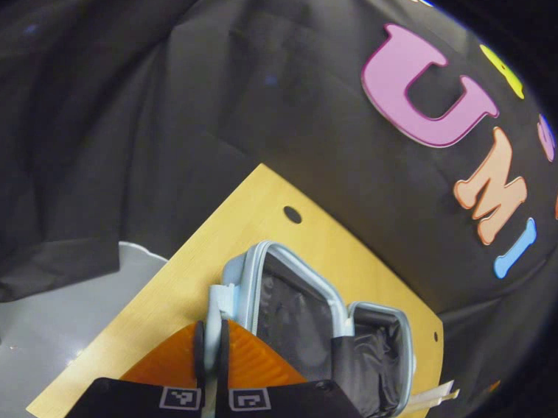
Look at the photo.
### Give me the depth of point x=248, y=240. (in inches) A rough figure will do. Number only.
16

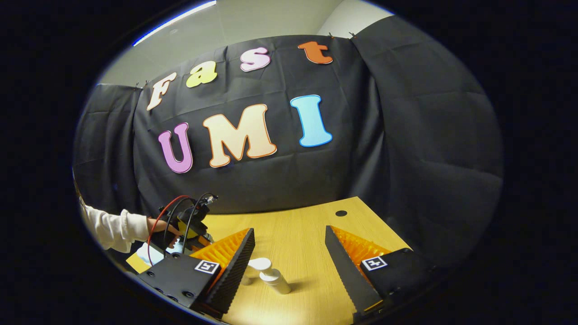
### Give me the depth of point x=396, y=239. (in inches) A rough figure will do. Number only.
13

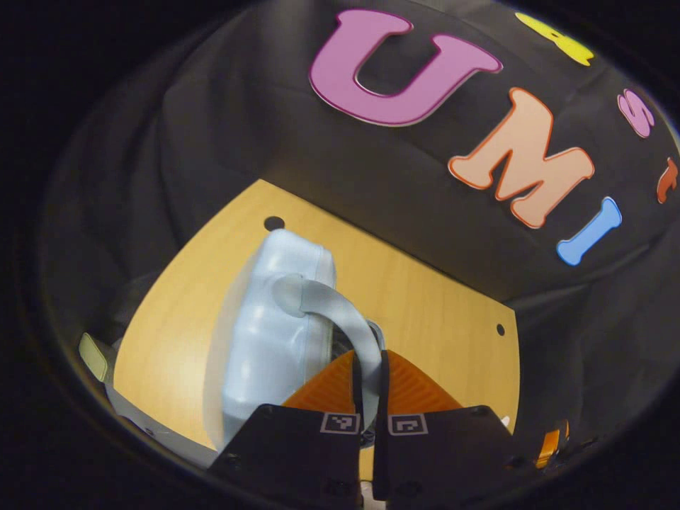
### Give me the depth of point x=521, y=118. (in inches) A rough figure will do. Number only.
10

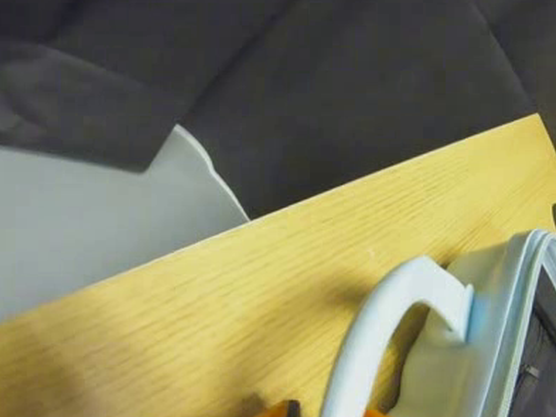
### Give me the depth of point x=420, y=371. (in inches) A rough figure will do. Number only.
7

